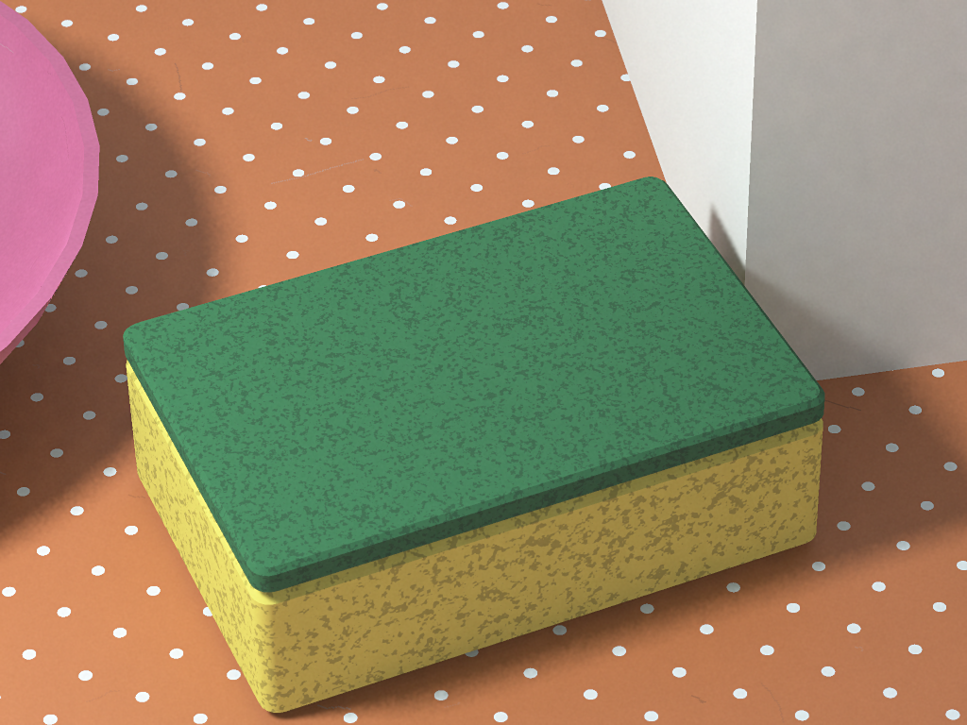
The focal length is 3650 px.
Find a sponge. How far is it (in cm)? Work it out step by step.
Pixel: (471, 439)
Edges: (168, 531), (780, 333)
Apparent size = √((780 - 168)² + (531 - 333)²) = 643 px
True size ≈ 11.9 cm
Distance = focal length × true size / apparent size = 3650 × 11.9 / 643 = 67.6 cm
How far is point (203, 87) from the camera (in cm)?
79.1
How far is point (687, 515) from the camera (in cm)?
66.2
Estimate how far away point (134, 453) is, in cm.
70.4
